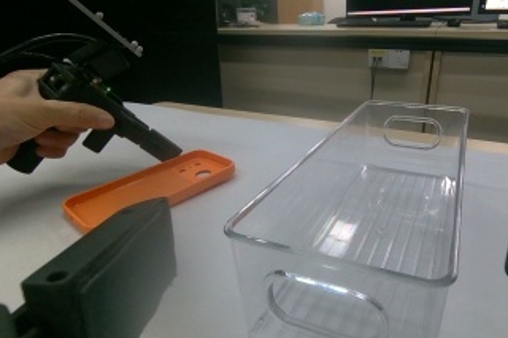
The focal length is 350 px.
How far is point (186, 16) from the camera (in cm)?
135.4
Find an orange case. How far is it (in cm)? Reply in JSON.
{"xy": [175, 180], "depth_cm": 36.6}
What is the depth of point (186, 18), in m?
1.358
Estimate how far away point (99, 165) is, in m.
0.409
